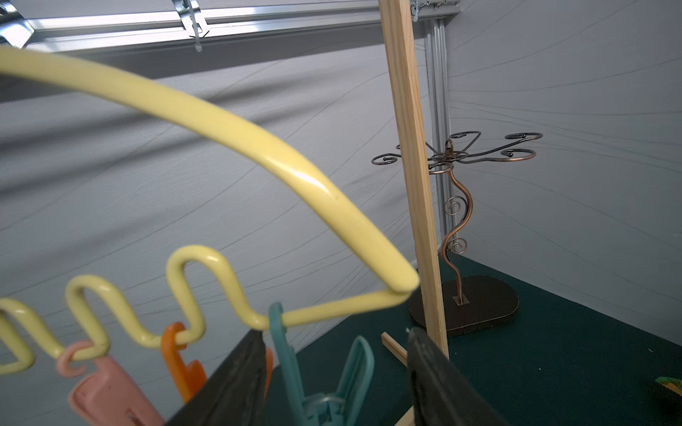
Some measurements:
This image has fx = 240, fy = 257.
Tell me how far into the scene point <508, 220> sits, measured from the camera. (Unit: millimetres) Return JSON.
Answer:
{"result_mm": 565}
Please report the distance between the lens and point <429, 311>. (Unit: millimetres) Return JSON.
Answer:
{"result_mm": 312}
Which sits in front relative to the camera, point <96, 154> or point <582, 114>? Return JSON.
Answer:
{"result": "point <96, 154>"}
Can you tell how far point <603, 264> is from the camera (millimetres)? Return JSON.
Answer:
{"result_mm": 443}
Along the viewing direction, how far away is point <232, 57> (millimetres)? Return JSON.
Answer:
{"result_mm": 367}
Range to point <455, 301> (millimetres)? Return JSON.
Answer:
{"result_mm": 507}
